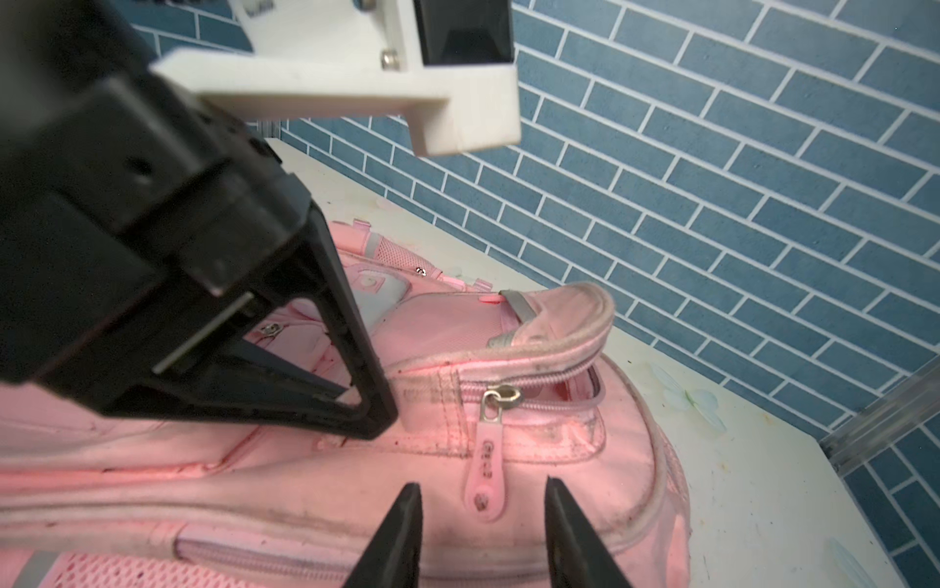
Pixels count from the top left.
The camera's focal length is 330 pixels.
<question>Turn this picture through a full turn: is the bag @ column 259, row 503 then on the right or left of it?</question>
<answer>left</answer>
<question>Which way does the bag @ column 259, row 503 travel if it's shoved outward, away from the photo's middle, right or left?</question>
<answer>left</answer>
